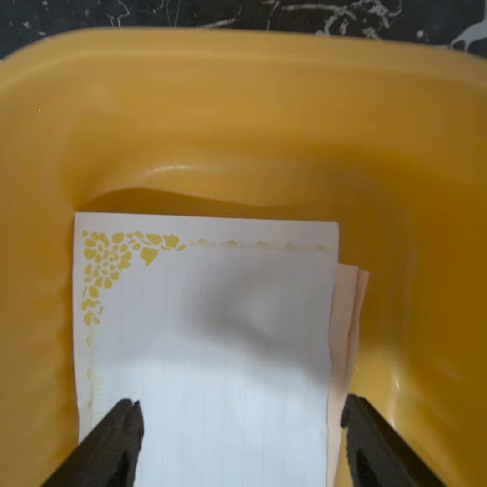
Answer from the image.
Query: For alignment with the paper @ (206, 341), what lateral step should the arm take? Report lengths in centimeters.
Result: left: 1.4 cm
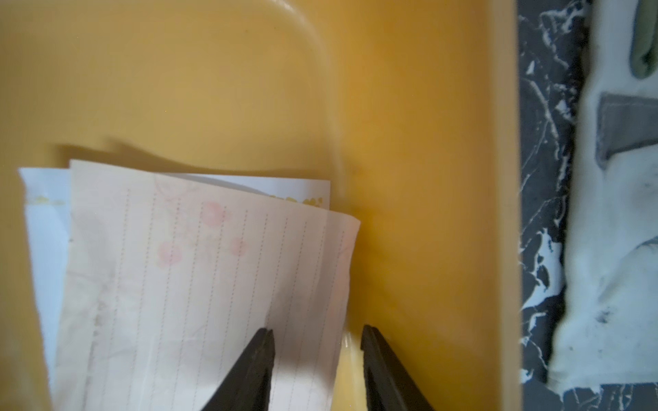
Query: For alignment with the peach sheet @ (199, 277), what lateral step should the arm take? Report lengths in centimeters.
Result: left: 4.6 cm
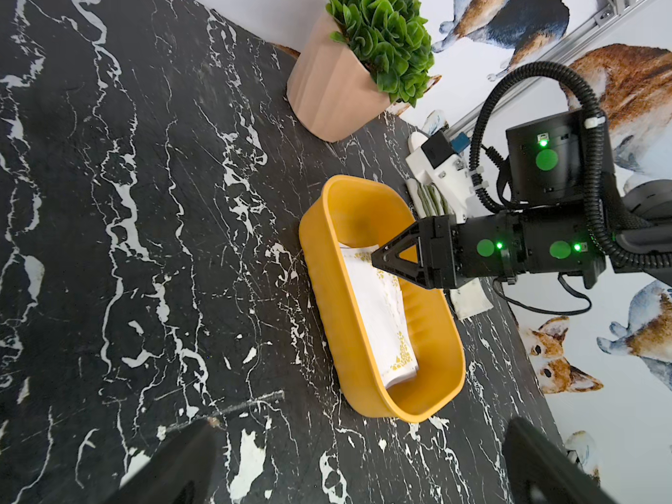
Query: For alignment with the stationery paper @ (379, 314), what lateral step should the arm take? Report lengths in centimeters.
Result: right: 2.1 cm
